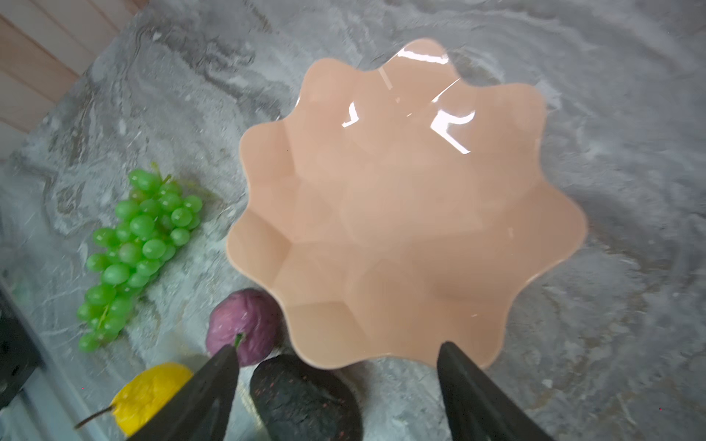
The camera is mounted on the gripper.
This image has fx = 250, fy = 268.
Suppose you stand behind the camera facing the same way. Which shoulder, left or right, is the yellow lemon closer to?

Left.

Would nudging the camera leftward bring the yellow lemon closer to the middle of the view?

Yes.

